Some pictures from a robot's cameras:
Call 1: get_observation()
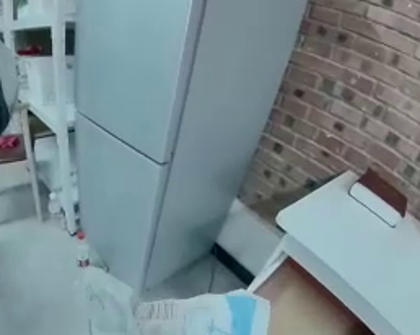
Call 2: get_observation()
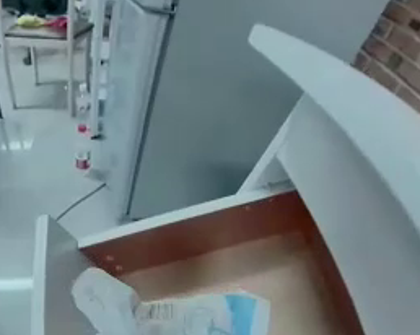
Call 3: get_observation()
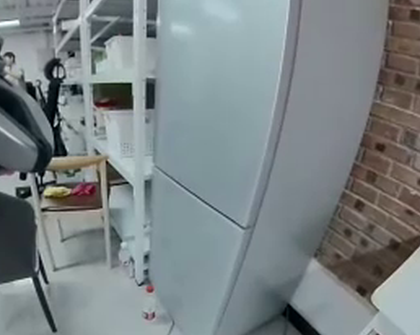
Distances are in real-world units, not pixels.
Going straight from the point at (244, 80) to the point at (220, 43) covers 14.0 cm.
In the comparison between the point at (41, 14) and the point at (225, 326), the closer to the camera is the point at (225, 326).
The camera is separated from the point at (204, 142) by 78.8 cm.
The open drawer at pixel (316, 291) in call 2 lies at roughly 31.8 cm from the camera.
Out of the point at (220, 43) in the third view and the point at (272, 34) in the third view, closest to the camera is the point at (272, 34) in the third view.
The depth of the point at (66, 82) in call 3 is 194.5 cm.
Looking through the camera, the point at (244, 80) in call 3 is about 63.6 cm away.
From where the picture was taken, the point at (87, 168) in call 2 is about 103.4 cm away.
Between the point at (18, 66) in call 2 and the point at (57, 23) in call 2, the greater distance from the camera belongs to the point at (18, 66) in call 2.
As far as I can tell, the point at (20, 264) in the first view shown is 94.6 cm from the camera.
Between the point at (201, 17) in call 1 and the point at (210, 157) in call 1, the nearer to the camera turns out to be the point at (201, 17) in call 1.
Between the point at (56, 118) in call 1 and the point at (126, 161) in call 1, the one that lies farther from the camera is the point at (56, 118) in call 1.
